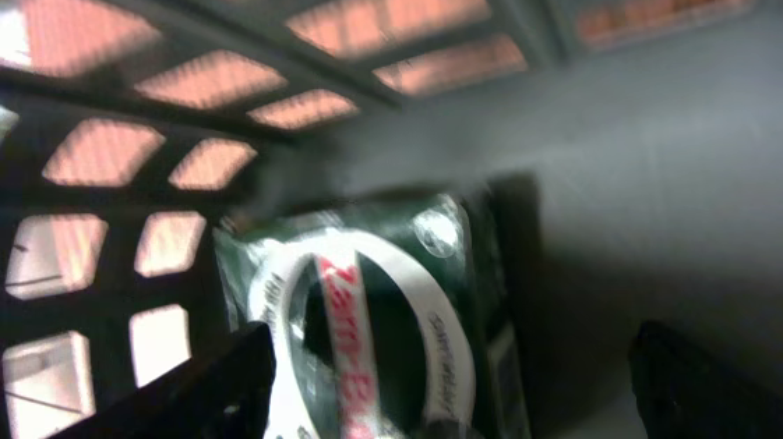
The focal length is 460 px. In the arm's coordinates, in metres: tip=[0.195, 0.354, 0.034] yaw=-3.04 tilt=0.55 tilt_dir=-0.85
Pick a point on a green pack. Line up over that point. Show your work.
Green pack: pixel (367, 278)
Spot straight below the gripper: (445, 349)
Offset right in the picture ≈ -0.014 m
Offset up in the picture ≈ 0.015 m
Picture right, in the arm's axes = (cos(yaw), sin(yaw)) = (cos(-3.04), sin(-3.04)) = (-0.995, -0.101)
Picture up, in the arm's axes = (-sin(yaw), cos(yaw)) = (0.101, -0.995)
Move = offset right × picture right + offset up × picture up = -0.014 × (-0.995, -0.101) + 0.015 × (0.101, -0.995) = (0.015, -0.014) m
New position = tip + move = (0.195, 0.354) + (0.015, -0.014) = (0.210, 0.340) m
Length of the move = √(0.015² + (-0.014)²) = 0.021 m
Lined up before the move (within 0.02 m)? 0.021 ≥ 0.02, so no
